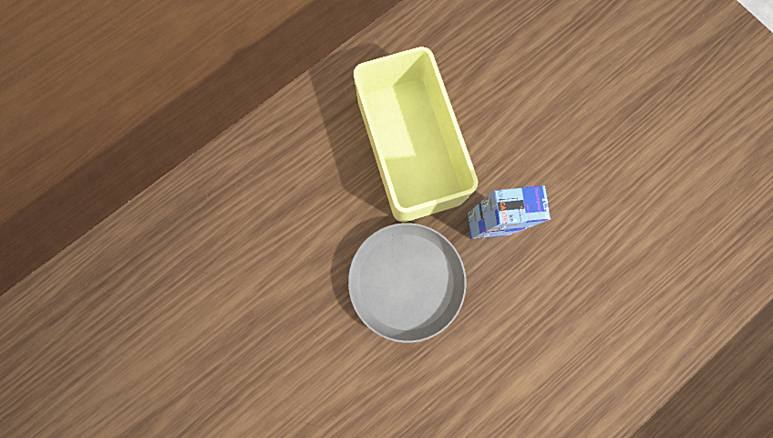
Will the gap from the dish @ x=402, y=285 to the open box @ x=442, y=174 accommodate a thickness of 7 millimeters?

No.

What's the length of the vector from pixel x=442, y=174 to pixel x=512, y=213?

142 millimeters.

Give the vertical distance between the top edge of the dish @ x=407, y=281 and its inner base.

18 millimeters.

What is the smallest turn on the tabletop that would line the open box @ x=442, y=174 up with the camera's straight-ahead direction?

16°.

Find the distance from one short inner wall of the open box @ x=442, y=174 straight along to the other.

169 millimeters.

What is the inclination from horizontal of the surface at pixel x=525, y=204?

0°.

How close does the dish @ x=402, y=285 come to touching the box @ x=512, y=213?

27 millimeters.

